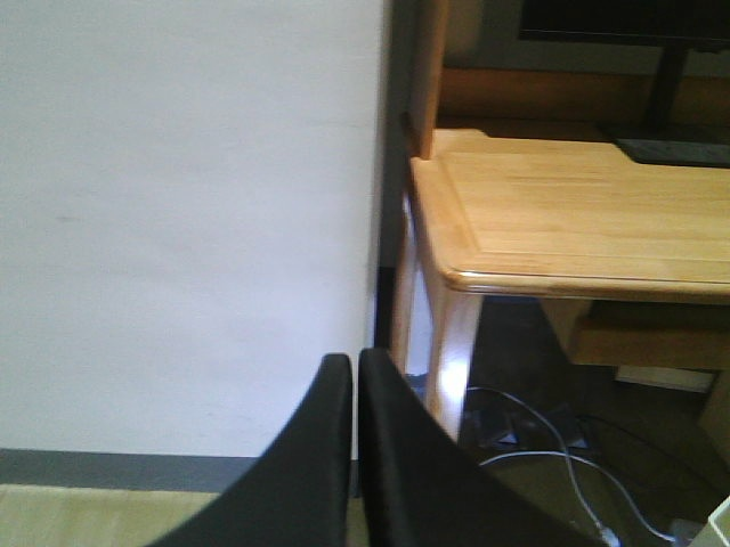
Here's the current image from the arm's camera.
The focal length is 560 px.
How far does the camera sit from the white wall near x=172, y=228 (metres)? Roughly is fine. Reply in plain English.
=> Along the camera's viewing axis, the white wall near x=172, y=228 is 0.83 metres out.
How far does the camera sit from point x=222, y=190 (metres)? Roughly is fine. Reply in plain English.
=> Along the camera's viewing axis, point x=222, y=190 is 0.80 metres out.
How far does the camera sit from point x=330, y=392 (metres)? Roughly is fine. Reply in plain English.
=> Along the camera's viewing axis, point x=330, y=392 is 0.10 metres out.
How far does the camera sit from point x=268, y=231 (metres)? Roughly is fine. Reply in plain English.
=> Along the camera's viewing axis, point x=268, y=231 is 0.84 metres out.
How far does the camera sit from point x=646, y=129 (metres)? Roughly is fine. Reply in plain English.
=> Along the camera's viewing axis, point x=646, y=129 is 0.91 metres out.
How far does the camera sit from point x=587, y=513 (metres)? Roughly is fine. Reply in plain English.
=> Along the camera's viewing axis, point x=587, y=513 is 1.15 metres out.
